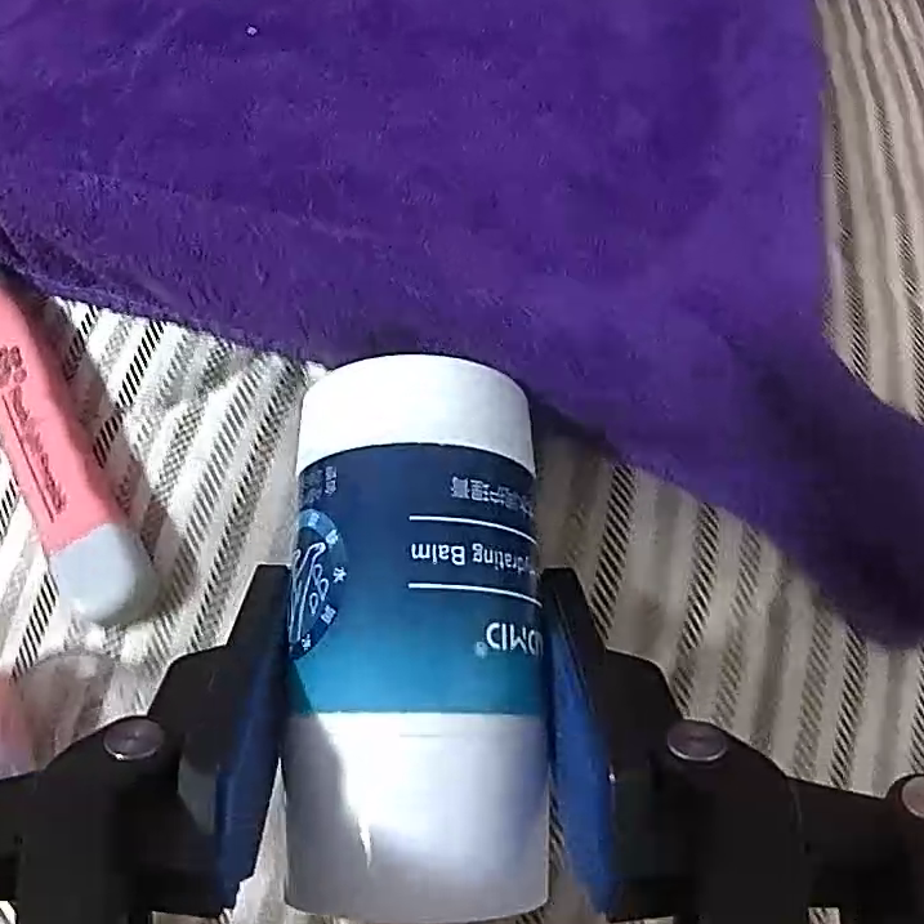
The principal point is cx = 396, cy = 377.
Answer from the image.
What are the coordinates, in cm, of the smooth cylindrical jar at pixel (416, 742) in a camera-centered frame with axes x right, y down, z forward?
(0.0, 3.9, 8.2)
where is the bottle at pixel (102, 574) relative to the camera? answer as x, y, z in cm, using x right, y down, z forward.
(-5.2, 3.1, 12.1)
